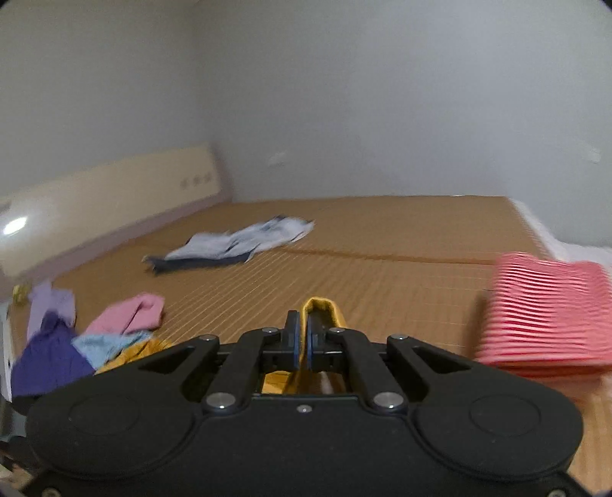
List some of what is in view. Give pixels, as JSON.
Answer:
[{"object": "mustard sleeve", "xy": [305, 313]}]

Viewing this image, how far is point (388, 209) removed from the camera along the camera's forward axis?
122.4 cm

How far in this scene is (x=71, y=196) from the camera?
113.2cm

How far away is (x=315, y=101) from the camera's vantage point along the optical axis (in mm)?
1609

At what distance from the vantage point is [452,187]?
4.618 ft

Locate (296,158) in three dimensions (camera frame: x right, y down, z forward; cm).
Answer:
(-4.3, -61.2, 182.4)

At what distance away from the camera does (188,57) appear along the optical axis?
1.784 m

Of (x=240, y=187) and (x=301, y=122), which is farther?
(x=240, y=187)

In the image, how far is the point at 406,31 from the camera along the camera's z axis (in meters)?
1.174

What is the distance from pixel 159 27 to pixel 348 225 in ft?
6.945

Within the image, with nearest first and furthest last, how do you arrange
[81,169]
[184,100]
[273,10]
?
[81,169] < [273,10] < [184,100]

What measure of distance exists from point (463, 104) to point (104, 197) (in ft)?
6.726

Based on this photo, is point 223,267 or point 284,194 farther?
point 284,194

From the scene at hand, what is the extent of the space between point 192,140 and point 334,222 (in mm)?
1416

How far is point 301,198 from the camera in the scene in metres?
1.911

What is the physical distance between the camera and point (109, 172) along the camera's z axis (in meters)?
1.350

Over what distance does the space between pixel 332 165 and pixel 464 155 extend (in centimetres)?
80.6

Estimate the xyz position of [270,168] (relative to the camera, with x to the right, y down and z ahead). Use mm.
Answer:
(-229, -577, 1943)
